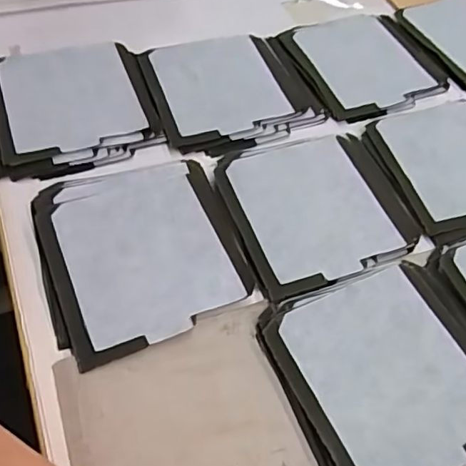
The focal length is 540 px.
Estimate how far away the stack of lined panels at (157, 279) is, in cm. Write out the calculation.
Endpoints: (52, 289), (229, 219)
Physical size ≈ 14.0 cm
Apparent size = √((229 - 52)² + (289 - 219)²) = 190 px
Depth = focal length · physical size / apparent size = 540 · 14.0 / 190 = 39.8 cm
